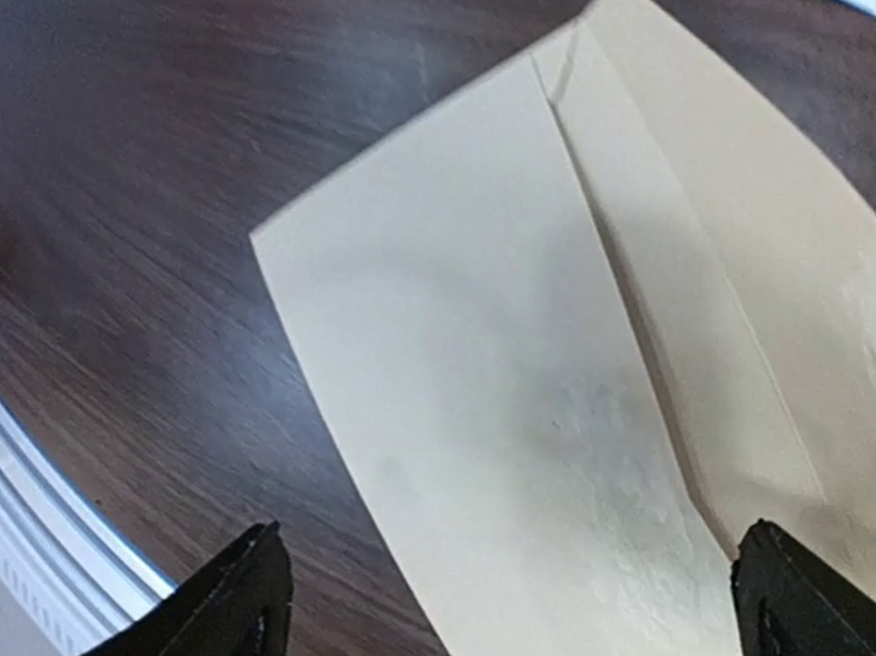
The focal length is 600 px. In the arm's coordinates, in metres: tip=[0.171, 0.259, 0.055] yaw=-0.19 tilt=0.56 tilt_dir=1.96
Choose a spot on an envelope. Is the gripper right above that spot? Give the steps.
Envelope: pixel (603, 325)
Going straight down, the gripper lands at: (576, 481)
Error right in the image ≈ 0.006 m
Error up in the image ≈ 0.038 m
Image right, in the arm's axes = (cos(yaw), sin(yaw)) = (cos(-0.19), sin(-0.19)) = (0.982, -0.189)
Image up, in the arm's axes = (-sin(yaw), cos(yaw)) = (0.189, 0.982)
Move = error right · image right + error up · image up = 0.006 · (0.982, -0.189) + 0.038 · (0.189, 0.982) = (0.013, 0.036) m
Goal = tip + move = (0.171, 0.259) + (0.013, 0.036) = (0.184, 0.295) m
Length of the move = √(0.013² + 0.036²) = 0.038 m
Lined up (within 0.02 m)? 0.038 ≥ 0.02, so no
